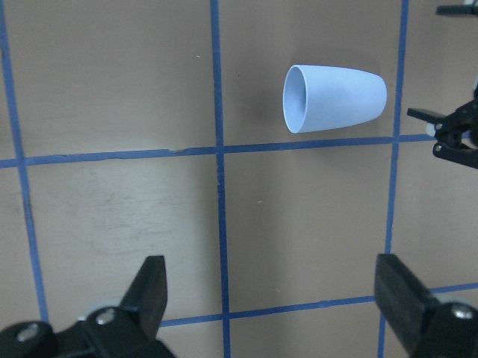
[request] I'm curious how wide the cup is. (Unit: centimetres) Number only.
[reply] 6.9
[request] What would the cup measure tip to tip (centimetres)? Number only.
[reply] 12.8
